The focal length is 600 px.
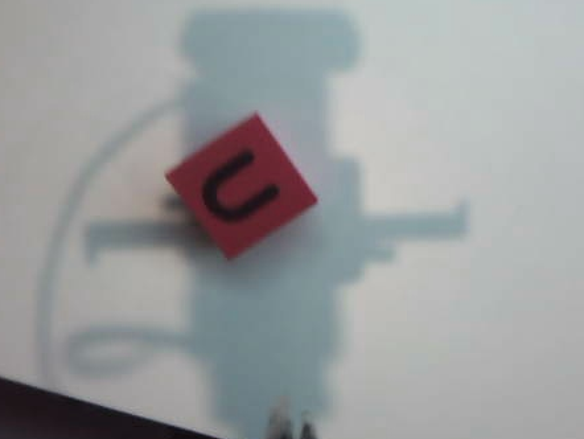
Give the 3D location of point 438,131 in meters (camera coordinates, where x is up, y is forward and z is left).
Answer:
(0.049, 0.329, -0.081)

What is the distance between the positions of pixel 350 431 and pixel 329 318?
0.07 meters

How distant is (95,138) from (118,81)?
3.2 cm

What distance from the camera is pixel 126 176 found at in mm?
329

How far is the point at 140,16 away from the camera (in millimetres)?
322

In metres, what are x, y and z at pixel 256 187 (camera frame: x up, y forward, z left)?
(0.015, 0.278, 0.016)

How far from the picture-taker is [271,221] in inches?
11.04

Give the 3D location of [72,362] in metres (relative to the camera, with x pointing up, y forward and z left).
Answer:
(-0.076, 0.337, 0.116)

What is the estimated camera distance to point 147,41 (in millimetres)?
324

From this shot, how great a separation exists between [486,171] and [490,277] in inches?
2.39

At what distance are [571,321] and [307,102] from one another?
0.20 m

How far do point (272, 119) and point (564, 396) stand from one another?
0.763 feet

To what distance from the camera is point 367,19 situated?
1.060 ft

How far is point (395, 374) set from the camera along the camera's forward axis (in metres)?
0.34

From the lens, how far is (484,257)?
33.5cm

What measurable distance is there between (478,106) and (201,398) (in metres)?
0.22

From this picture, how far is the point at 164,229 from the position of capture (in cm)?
33.2

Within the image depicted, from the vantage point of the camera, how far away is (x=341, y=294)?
1.103 feet
